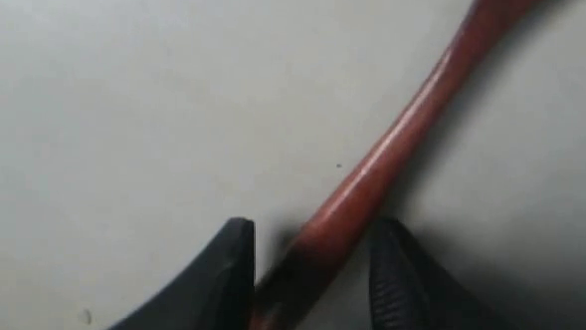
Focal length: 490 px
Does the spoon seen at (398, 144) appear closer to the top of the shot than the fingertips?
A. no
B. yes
B
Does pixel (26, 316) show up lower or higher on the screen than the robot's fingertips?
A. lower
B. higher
A
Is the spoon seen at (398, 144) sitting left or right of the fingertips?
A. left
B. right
B
